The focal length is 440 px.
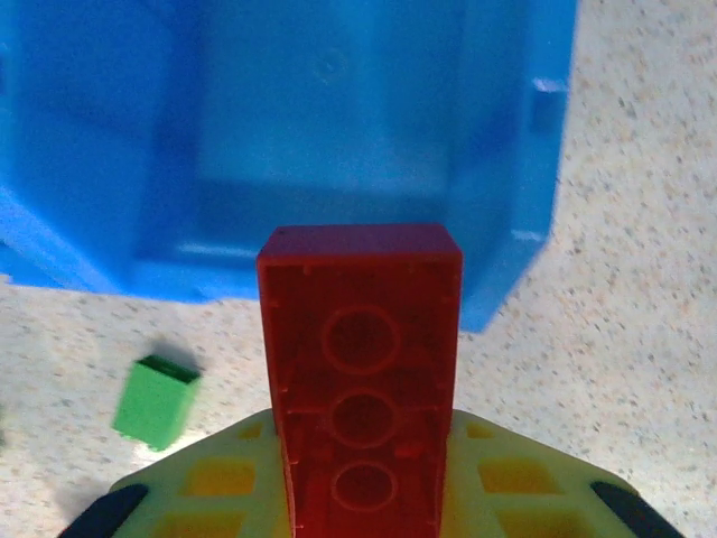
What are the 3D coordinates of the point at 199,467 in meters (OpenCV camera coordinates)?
(-0.025, 0.031, 0.069)

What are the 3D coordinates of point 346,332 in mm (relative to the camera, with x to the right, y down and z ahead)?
(-2, 10, 73)

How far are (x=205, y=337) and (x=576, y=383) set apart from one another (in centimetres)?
19.3

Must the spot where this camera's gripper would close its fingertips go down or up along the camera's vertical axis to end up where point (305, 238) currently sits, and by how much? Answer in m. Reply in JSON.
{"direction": "up", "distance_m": 0.041}

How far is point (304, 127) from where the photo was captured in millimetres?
216

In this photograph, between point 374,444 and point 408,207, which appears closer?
point 374,444

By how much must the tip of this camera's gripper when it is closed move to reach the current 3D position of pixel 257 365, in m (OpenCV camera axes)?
(-0.056, 0.014, 0.138)

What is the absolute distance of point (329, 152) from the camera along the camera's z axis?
0.710 feet

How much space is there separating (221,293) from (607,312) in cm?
18.3

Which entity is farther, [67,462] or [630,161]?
[67,462]

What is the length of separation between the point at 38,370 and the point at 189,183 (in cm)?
13.9

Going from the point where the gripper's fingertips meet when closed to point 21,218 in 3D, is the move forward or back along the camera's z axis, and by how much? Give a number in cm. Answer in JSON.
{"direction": "forward", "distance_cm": 3.2}

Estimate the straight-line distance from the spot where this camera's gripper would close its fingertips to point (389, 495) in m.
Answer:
0.014

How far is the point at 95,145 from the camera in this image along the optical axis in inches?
5.66

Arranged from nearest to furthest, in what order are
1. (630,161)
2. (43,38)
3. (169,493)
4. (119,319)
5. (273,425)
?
1. (169,493)
2. (273,425)
3. (43,38)
4. (630,161)
5. (119,319)

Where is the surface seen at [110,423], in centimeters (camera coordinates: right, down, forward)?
(-13.7, 8.2, 23.9)

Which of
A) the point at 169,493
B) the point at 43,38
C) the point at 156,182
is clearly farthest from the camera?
the point at 156,182

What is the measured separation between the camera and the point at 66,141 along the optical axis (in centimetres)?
13.1

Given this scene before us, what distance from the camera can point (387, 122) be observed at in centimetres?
21.4

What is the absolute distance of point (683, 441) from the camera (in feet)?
0.717

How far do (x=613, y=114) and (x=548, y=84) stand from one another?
0.133 metres

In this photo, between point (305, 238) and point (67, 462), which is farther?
point (67, 462)

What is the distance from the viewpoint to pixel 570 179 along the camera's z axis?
212mm

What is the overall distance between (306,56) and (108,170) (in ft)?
0.369

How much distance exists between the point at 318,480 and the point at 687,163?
0.747 ft

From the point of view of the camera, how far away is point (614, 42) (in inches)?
8.10

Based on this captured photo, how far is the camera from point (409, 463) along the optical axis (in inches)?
3.13
